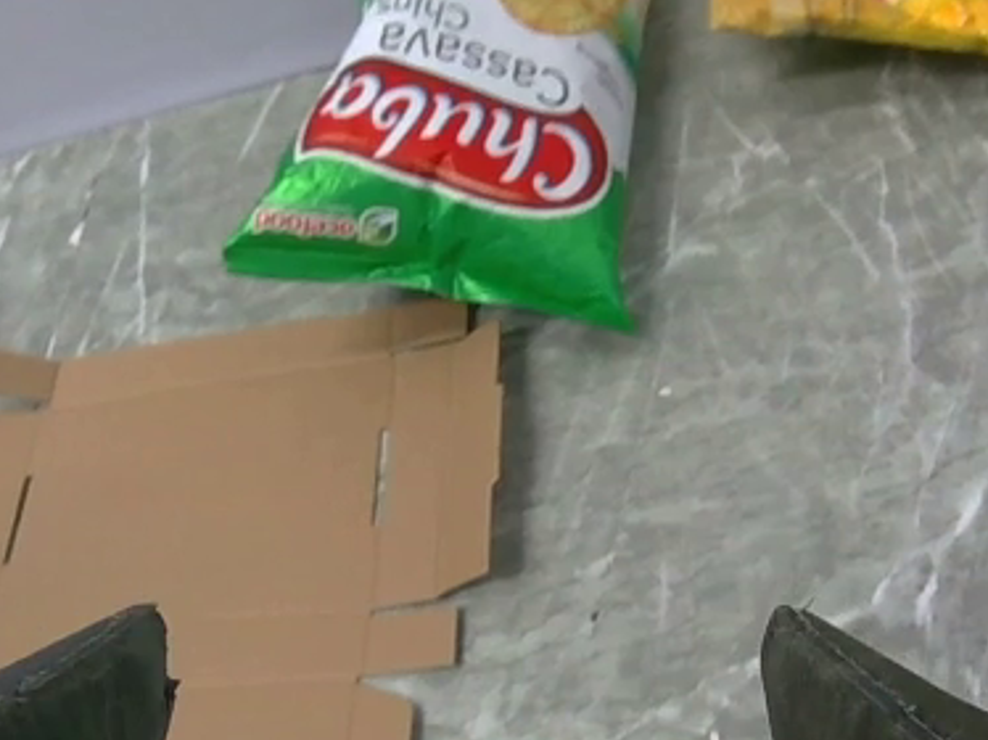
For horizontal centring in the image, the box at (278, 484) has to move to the right.
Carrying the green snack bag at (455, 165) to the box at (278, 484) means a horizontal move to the left in the frame.
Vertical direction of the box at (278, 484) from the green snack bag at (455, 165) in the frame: down
